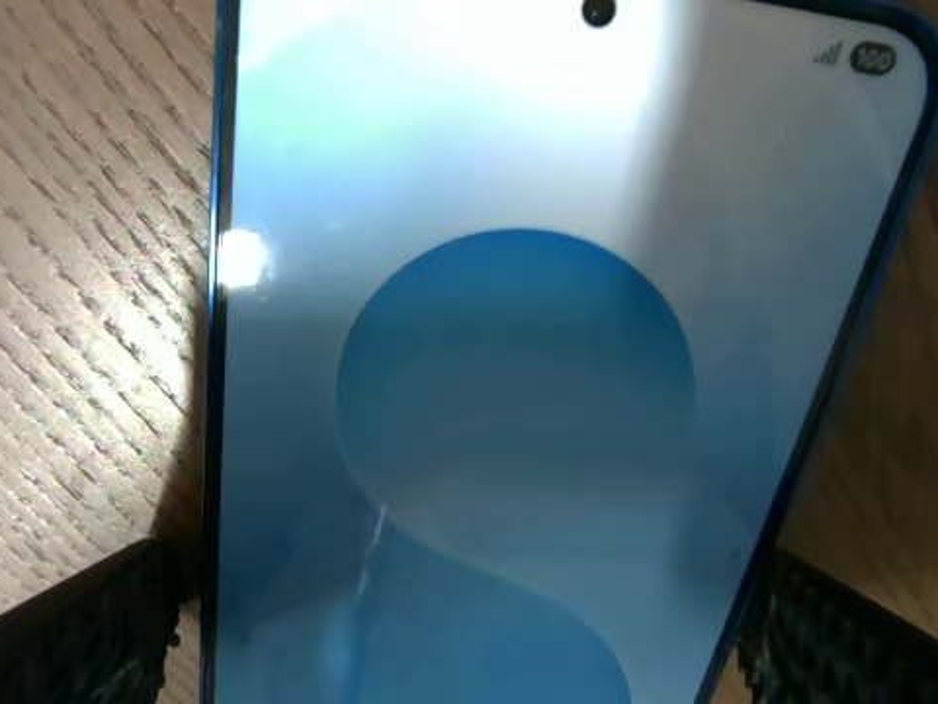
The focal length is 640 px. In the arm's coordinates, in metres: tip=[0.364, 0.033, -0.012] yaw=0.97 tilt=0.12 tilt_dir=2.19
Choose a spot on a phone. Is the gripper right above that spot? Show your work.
Phone: at (561, 196)
Where the gripper would land: (457, 577)
Error right in the image ≈ 0.012 m
Error up in the image ≈ 0.057 m
Image right, in the arm's axes = (cos(yaw), sin(yaw)) = (cos(0.97), sin(0.97)) = (0.565, 0.825)
Image up, in the arm's axes = (-sin(yaw), cos(yaw)) = (-0.825, 0.565)
Move = error right × image right + error up × image up = 0.012 × (0.565, 0.825) + 0.057 × (-0.825, 0.565) = (-0.040, 0.042) m
Target = tip + move = (0.364, 0.033) + (-0.040, 0.042) = (0.324, 0.075) m
Length of the move = √((-0.040)² + 0.042²) = 0.058 m
Lined up (within 0.02 m)? 0.058 ≥ 0.02, so no
